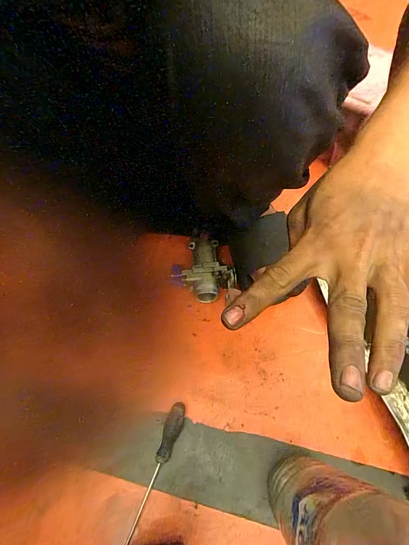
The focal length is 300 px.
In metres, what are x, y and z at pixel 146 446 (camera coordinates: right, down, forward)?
(-0.084, 0.254, 0.434)

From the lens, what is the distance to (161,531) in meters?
0.39

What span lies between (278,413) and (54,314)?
1.153 feet

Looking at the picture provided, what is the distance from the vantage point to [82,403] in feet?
1.54

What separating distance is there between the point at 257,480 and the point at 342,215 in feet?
1.29

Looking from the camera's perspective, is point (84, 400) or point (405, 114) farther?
point (84, 400)

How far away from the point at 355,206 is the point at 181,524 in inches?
17.51

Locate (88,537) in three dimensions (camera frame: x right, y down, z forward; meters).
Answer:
(-0.153, 0.348, 0.390)

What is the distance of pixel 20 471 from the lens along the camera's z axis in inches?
16.34

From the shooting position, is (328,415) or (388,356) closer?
(388,356)

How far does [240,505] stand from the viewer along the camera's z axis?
0.40m

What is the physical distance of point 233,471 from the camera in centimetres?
41.4

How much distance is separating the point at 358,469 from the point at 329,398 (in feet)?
0.30

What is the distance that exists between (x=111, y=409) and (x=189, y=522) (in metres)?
0.19

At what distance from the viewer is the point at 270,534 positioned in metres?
0.38

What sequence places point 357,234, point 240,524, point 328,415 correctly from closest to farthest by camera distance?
1. point 357,234
2. point 240,524
3. point 328,415

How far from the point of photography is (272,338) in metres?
0.49

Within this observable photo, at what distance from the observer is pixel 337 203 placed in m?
0.19

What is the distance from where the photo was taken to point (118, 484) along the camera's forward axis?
1.349 ft

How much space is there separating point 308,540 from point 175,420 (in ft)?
0.83

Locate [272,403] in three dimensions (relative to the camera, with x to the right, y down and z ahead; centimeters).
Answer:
(10.3, 19.8, 44.8)

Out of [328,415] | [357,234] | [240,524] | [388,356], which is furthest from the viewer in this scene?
[328,415]
